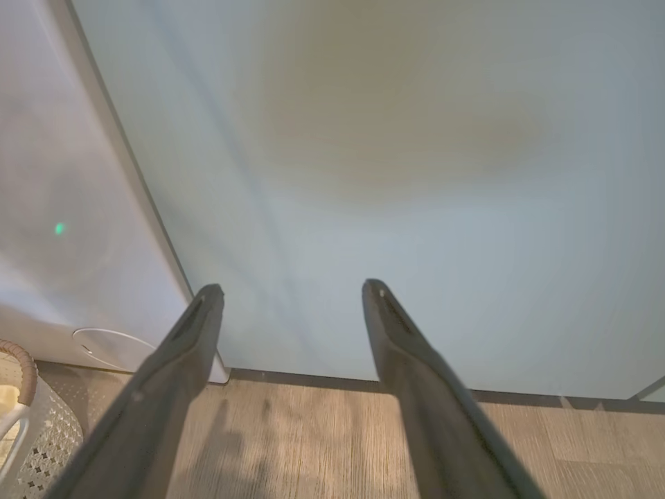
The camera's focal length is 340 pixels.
> Now determine: pixel x=440, y=427 or pixel x=630, y=179, which is farther from the camera? Reply in plain English.
Pixel x=630, y=179 sits farther back.
> Camera distance of pixel x=300, y=317? Reply in plain English.
It's roughly 27.2 cm from the lens.
> Pixel x=102, y=301 is how far from the camera? Reply in plain English.
I'd estimate 27.1 cm.
> What's the depth to pixel x=200, y=161? Reply in plain English.
Depth: 16.7 cm.
